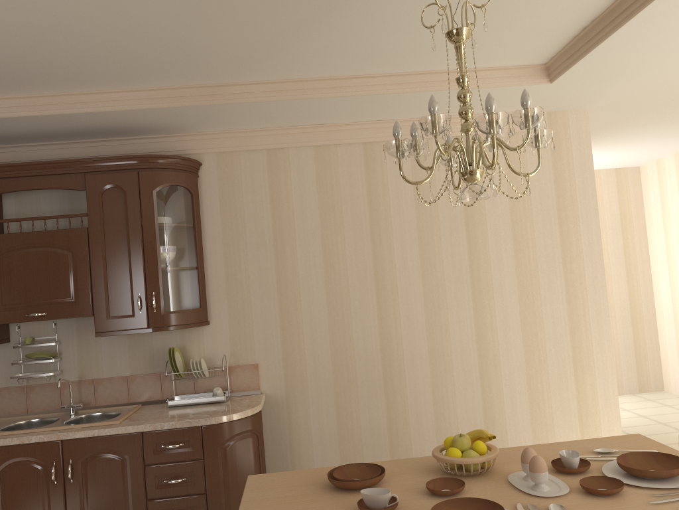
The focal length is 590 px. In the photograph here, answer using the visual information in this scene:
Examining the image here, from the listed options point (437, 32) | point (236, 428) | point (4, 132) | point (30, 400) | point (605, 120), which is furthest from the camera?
point (605, 120)

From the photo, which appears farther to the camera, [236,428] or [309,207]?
[309,207]

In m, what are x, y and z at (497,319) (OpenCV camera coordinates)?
(1.03, 0.42, 3.82)

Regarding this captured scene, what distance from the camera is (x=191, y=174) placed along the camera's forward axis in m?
3.61

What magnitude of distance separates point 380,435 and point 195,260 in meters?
1.60

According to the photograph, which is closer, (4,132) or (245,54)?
(245,54)

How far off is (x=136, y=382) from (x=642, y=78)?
350 cm

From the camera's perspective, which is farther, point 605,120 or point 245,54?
point 605,120

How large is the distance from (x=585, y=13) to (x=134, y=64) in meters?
2.11

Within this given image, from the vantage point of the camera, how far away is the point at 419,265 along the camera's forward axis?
12.5 feet

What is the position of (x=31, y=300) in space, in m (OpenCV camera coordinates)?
(-1.75, 0.26, 3.33)

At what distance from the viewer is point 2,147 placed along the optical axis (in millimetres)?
3623

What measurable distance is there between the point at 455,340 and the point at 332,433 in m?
0.98

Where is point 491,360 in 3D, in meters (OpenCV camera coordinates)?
(0.98, 0.68, 3.80)

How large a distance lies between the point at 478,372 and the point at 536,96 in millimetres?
1752

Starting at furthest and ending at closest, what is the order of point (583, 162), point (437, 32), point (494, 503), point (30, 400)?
point (583, 162)
point (30, 400)
point (437, 32)
point (494, 503)

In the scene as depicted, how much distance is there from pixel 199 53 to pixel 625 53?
209 centimetres

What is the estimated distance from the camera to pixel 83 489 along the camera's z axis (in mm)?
3022

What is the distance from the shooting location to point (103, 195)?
11.2ft

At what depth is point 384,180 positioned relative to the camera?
3.82m

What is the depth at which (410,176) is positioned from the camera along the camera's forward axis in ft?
12.6

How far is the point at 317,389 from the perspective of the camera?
3.71 m

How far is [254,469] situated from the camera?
3.21 meters
